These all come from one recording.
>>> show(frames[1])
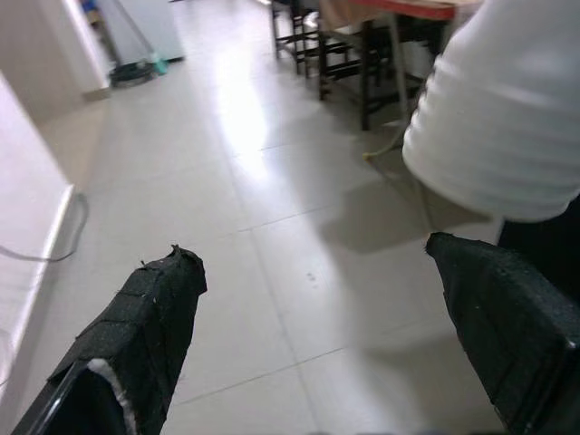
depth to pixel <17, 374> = 35.0 in.
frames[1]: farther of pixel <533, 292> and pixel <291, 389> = Pixel <291, 389>.
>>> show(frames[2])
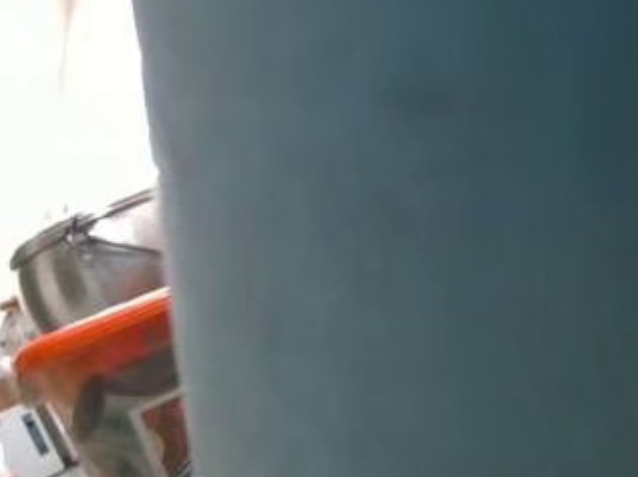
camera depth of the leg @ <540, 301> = 1.8 in.
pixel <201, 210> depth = 2.1 in.
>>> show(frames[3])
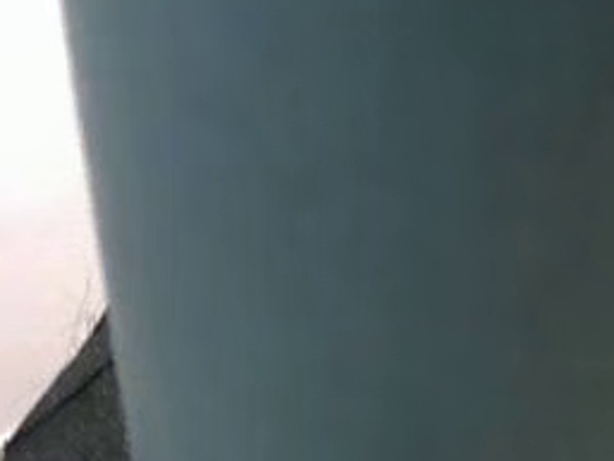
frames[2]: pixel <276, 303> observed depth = 2.0 in.
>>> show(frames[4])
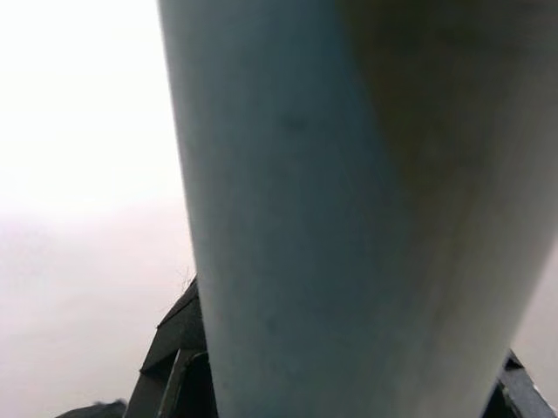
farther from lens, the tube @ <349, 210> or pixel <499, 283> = Pixel <499, 283>.
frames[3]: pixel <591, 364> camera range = 1.9 in.
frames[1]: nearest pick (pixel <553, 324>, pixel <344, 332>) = Pixel <553, 324>.
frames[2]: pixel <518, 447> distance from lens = 1.9 in.
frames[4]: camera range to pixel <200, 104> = 2.1 in.
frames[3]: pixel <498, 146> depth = 1.7 in.
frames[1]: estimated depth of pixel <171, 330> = 3.1 in.
